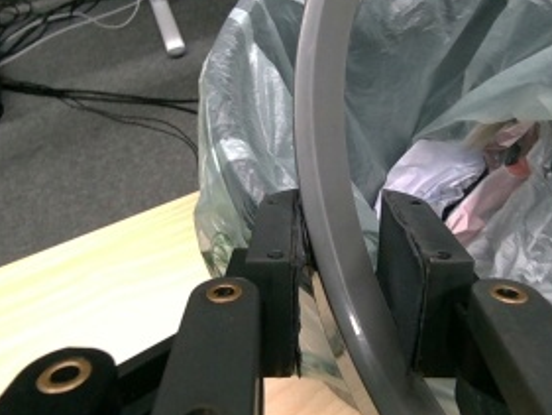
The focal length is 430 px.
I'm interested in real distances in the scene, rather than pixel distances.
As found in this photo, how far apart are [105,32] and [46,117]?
1.555 feet

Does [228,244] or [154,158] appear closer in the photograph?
[228,244]

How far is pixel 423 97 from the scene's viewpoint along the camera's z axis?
10.75 inches

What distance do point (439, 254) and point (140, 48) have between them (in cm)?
177.7

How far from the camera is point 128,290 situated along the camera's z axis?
0.412 m

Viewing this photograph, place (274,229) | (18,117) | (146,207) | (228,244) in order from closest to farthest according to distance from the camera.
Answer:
(274,229) → (228,244) → (146,207) → (18,117)

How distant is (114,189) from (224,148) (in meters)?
1.231

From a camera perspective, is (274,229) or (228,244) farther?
(228,244)

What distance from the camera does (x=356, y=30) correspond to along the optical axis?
226 mm

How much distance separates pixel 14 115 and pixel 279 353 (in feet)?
5.561

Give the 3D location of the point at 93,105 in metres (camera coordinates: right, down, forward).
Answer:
(-0.623, -0.351, 1.492)

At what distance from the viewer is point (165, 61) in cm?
159.7

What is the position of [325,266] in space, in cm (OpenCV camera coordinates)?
(1.0, 1.2, 8.6)

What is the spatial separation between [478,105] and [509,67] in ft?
0.092

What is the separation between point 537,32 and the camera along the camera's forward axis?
0.712ft

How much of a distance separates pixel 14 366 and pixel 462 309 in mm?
418

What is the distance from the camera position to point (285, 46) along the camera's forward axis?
0.199 meters

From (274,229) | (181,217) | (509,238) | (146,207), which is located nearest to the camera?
(274,229)

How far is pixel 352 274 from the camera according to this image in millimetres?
85

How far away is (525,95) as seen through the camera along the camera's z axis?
0.220 m

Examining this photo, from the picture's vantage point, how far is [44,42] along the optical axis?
1.707 metres

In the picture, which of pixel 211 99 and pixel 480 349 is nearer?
pixel 480 349

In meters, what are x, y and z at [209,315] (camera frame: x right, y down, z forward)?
(-0.010, 0.016, 0.065)
